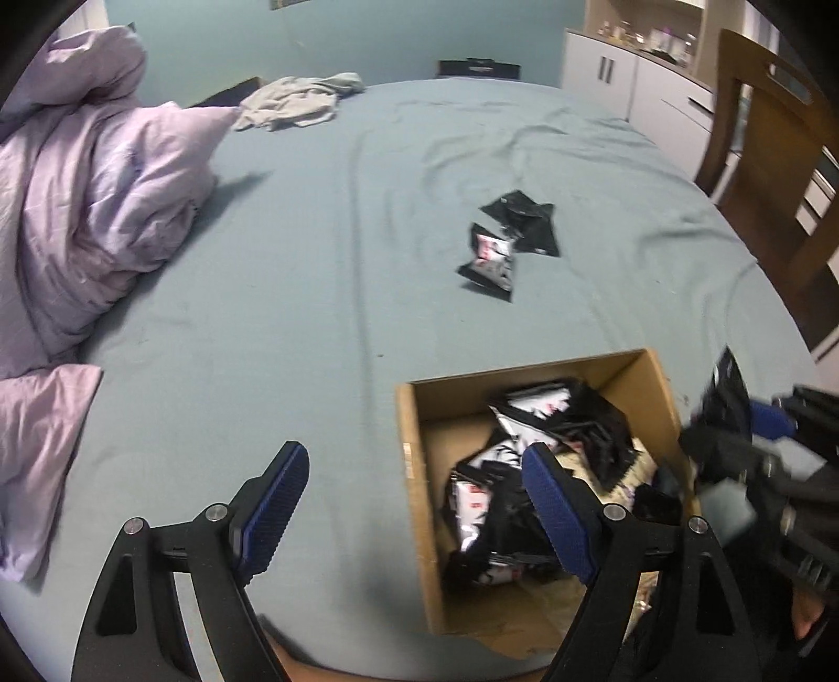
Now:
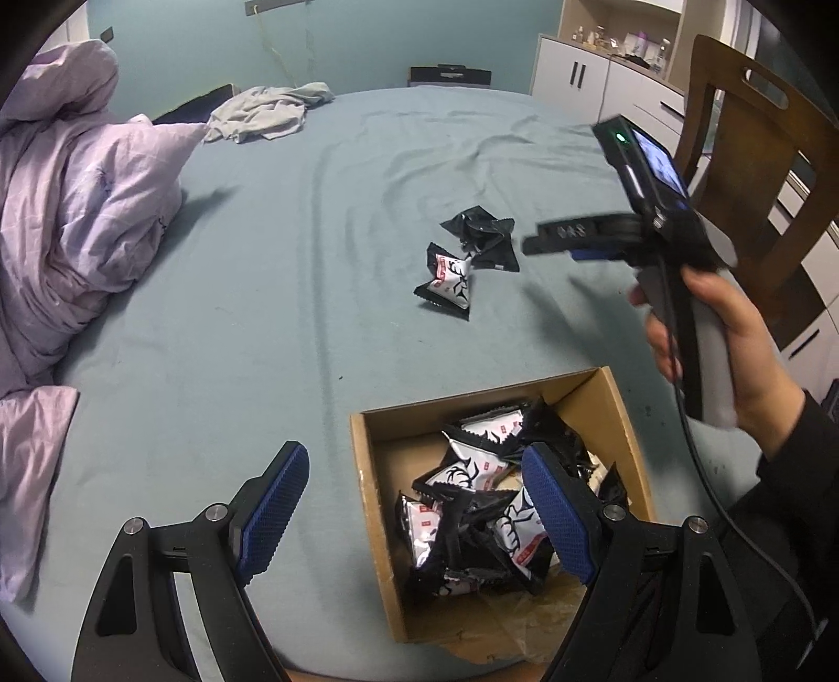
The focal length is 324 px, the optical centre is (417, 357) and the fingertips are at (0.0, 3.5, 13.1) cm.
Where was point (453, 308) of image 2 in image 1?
[495, 289]
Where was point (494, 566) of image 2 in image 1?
[544, 551]
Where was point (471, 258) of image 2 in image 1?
[514, 240]
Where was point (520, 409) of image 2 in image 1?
[567, 387]
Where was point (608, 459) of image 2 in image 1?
[652, 444]
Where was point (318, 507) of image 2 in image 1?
[351, 489]
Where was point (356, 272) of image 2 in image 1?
[395, 252]
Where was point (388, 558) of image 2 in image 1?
[432, 540]
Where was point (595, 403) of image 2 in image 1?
[640, 385]
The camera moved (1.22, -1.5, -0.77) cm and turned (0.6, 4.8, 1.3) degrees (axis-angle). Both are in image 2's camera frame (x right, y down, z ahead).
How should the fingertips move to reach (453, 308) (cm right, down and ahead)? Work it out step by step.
Match in image 1: (495, 289)
Lens distortion: too large to triangulate
Estimated depth ~ 30.4 cm
Right of the camera = (x - centre x) * depth / focal length = (453 - 417) * 30.4 / 324 = 3.4 cm
Down from the camera = (y - centre y) * depth / focal length = (308 - 357) * 30.4 / 324 = -4.6 cm
Offset = (right, down, depth) - fingertips = (3.4, -4.6, 30.4) - (0.0, 3.5, 13.1) = (3.4, -8.1, 17.3) cm
Between the fingers? no
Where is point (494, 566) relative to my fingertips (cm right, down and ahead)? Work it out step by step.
Match in image 1: (544, 551)
Lens distortion: too large to triangulate
Estimated depth ~ 15.5 cm
Right of the camera ~ 4.4 cm
Down from the camera ~ 12.1 cm
Offset = (right, down, depth) - fingertips = (4.4, 12.1, 15.5) - (0.0, 3.5, 13.1) = (4.4, 8.6, 2.4) cm
Between the fingers? no
